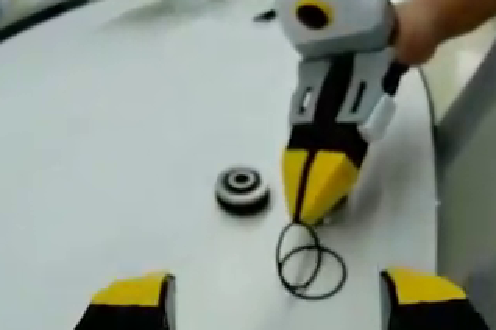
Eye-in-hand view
Ignore everything else; how wide is the wheel?
4.1 centimeters
